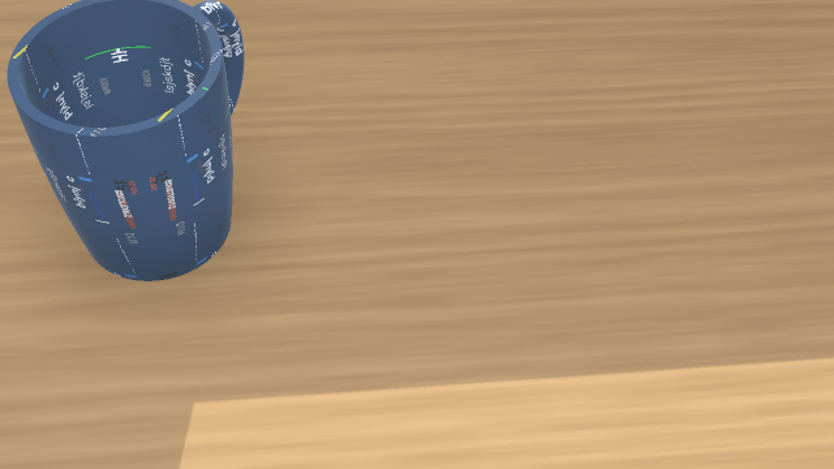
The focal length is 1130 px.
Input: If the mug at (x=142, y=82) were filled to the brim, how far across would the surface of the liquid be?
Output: 65 mm
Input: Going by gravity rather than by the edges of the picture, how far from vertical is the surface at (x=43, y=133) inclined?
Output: 1°
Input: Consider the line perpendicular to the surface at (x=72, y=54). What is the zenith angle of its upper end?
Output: 88°
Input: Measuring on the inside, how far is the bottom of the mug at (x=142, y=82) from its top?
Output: 84 mm
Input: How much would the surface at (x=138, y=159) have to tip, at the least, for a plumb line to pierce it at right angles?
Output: 88°
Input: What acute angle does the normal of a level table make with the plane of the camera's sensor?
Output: 51°
